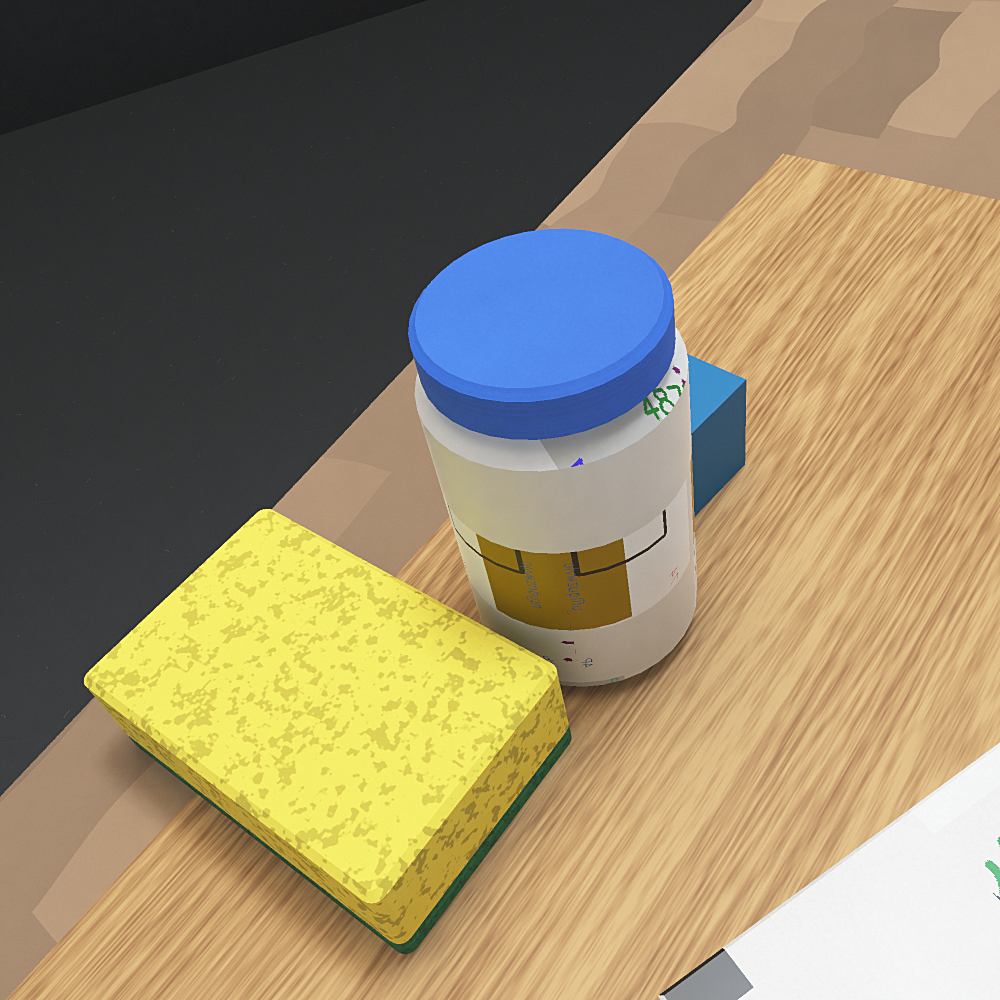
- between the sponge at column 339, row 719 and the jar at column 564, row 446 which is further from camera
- The sponge.
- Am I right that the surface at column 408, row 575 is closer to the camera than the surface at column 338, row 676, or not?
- No.
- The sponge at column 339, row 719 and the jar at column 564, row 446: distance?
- 92 mm.
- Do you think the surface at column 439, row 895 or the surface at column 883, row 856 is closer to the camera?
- The surface at column 883, row 856.
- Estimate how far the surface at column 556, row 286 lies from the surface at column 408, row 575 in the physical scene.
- 129 mm.
